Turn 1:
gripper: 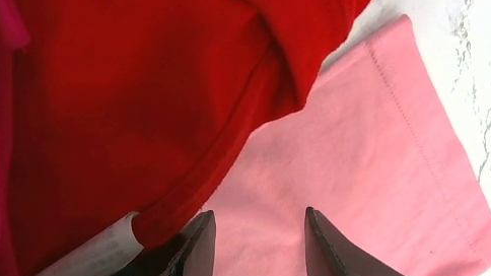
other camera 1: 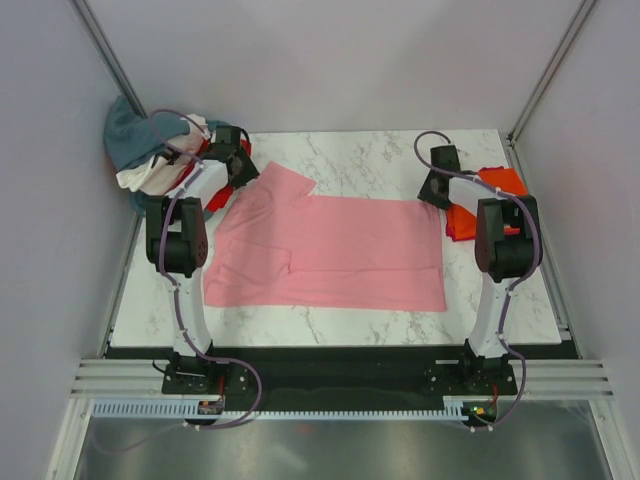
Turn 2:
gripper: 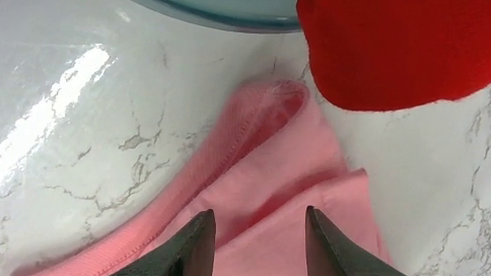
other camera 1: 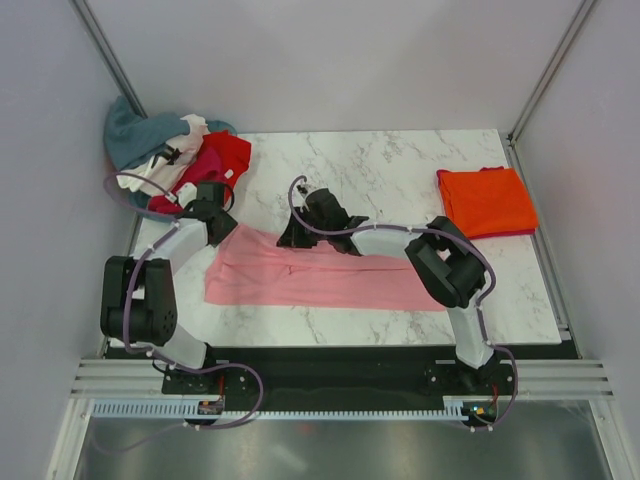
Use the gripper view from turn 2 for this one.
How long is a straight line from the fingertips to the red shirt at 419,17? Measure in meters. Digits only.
0.089
